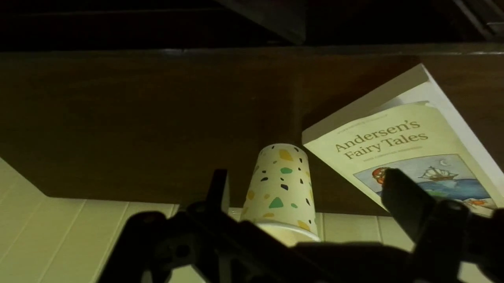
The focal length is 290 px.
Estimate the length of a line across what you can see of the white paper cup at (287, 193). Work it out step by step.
Physical size ≈ 6.7 cm
Edge pixels: (245, 200), (311, 190)
Size in the image = √((311 - 245)² + (200 - 190)²) = 67 px
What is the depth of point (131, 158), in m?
0.391
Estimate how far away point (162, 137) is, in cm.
34.8
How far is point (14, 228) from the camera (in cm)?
48.0
